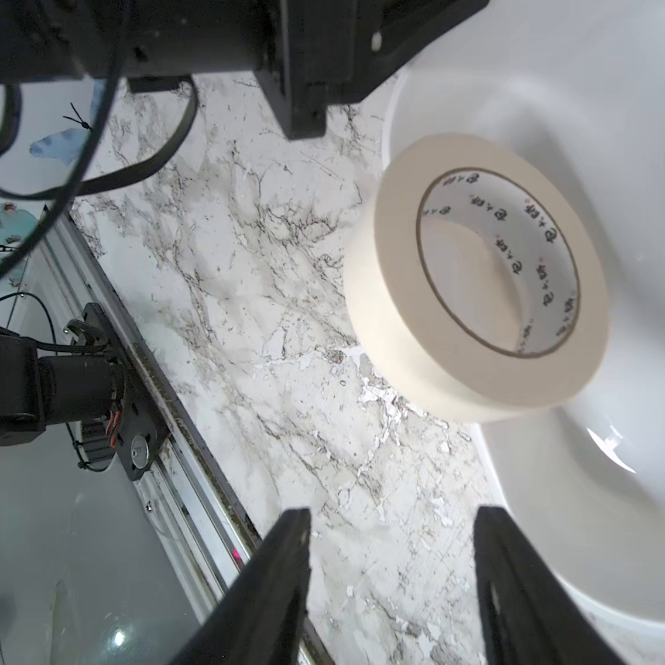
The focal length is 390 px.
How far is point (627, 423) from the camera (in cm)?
19.3
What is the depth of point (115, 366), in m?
0.404
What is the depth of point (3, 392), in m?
0.319
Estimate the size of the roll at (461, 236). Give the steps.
Actual span ~ 9.9 cm
Endpoints: (437, 135), (506, 417)
Span in pixels = sqrt((506 - 437)**2 + (417 - 135)**2) = 290 px
